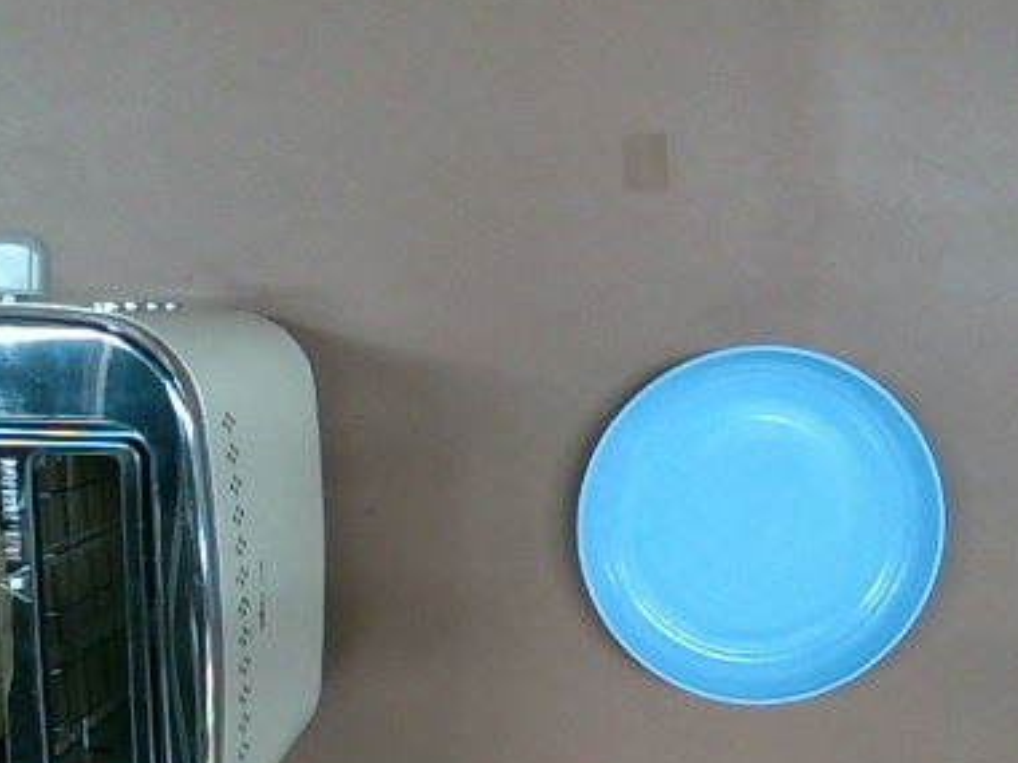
(1) Stitching this image onto the right end of a panorama, would the toaster sit nearer the stitch line than the far edge?
[1] yes [2] no
Solution: [1]
(2) Could the gripper sweep through the whole left half of the photo and hit the toaster?
[1] no [2] yes
Solution: [2]
